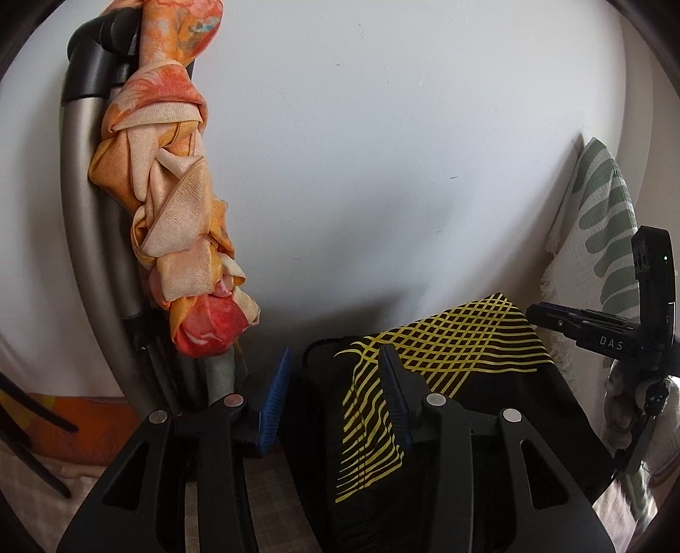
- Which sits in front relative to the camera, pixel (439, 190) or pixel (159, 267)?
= pixel (159, 267)
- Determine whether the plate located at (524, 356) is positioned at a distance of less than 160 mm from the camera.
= Not in this picture
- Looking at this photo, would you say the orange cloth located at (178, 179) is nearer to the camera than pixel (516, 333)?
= Yes
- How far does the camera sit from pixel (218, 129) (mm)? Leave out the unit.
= 113
